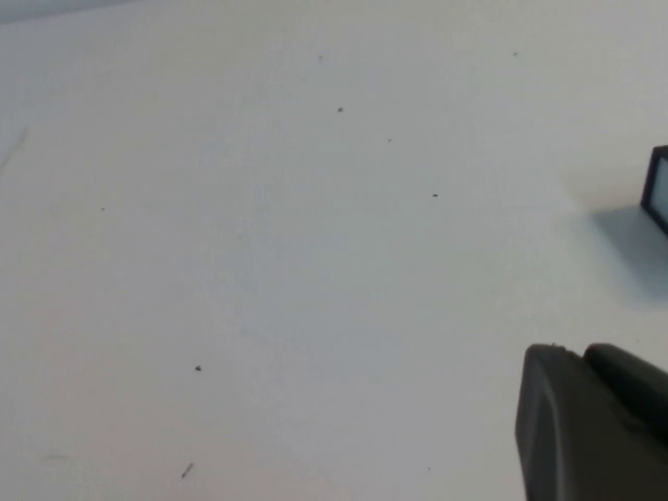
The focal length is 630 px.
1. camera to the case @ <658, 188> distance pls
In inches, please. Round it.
12 inches
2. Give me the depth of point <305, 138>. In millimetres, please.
399 millimetres
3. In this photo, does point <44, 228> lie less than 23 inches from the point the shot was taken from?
Yes
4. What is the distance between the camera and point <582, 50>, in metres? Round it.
0.46 metres
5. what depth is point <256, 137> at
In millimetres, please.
403 millimetres
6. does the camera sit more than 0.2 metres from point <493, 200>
Yes
